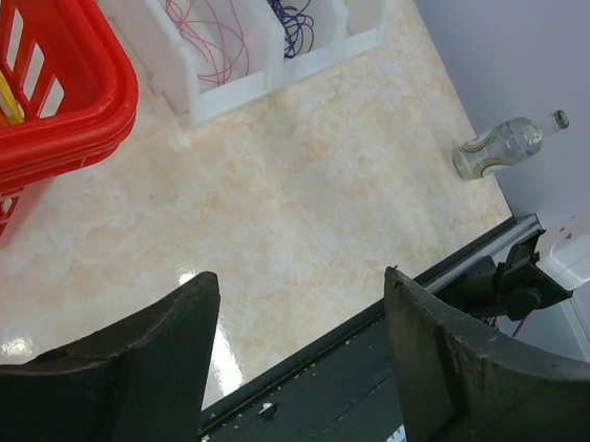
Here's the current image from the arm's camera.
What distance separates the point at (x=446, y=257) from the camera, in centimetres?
60.3 cm
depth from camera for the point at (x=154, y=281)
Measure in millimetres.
365 mm
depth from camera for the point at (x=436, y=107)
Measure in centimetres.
70.6 cm
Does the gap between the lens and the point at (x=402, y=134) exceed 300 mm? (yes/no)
yes
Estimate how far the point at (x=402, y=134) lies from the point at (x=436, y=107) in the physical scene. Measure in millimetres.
127 mm
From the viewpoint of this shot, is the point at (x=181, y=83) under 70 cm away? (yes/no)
yes
